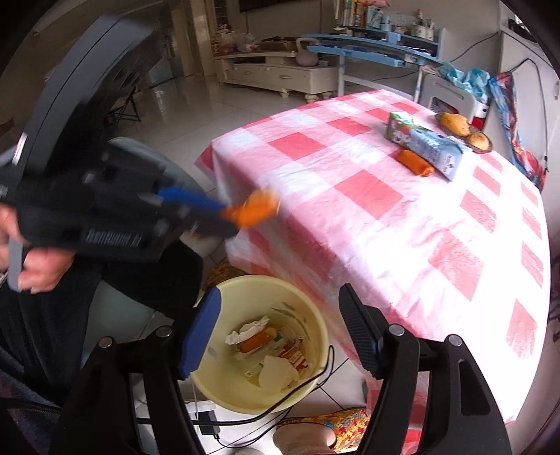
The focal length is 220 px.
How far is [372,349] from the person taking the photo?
2.73 inches

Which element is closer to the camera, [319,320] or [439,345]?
[439,345]

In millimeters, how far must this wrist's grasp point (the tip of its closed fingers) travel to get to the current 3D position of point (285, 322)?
371

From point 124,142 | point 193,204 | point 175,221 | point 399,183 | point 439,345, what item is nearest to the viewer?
point 439,345

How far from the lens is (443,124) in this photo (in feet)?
0.968

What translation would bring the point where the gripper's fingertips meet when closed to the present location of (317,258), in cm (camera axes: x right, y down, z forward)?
(3.0, -1.6, 5.0)

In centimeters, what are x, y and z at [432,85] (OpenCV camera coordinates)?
(84.6, -82.5, 74.3)

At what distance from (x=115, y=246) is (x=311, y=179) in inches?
7.21

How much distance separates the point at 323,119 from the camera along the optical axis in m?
0.307

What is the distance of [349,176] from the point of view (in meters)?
0.214

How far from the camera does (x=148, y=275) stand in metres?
0.281

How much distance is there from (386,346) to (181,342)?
0.082 m

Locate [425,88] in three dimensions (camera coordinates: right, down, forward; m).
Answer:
(0.835, -0.838, 0.798)

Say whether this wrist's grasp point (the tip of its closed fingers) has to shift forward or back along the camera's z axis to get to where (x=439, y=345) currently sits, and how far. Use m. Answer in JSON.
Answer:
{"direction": "back", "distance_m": 0.066}

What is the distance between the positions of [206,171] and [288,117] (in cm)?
16.4

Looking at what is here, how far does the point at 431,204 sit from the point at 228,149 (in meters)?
0.250

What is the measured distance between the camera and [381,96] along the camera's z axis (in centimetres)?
39.6

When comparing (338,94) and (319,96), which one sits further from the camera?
(319,96)

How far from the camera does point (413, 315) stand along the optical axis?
0.121 metres

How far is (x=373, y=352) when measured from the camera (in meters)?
0.068

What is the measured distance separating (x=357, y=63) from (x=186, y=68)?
12.171ft

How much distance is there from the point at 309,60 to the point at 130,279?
1.689 metres

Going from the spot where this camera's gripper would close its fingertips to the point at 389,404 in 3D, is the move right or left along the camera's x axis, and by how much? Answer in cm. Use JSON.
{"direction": "right", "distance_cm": 3.0}

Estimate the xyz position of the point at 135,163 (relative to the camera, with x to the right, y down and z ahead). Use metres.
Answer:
(-0.105, -0.052, 0.125)

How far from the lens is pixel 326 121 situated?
300mm

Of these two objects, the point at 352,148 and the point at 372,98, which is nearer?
the point at 352,148

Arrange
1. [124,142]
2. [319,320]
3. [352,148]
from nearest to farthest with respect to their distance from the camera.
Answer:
[352,148] < [319,320] < [124,142]
